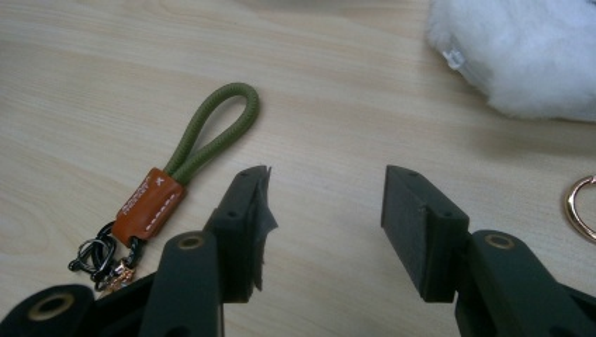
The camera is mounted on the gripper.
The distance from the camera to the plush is 0.114 metres.
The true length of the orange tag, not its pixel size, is 0.038 metres.
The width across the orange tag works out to 0.021 metres.
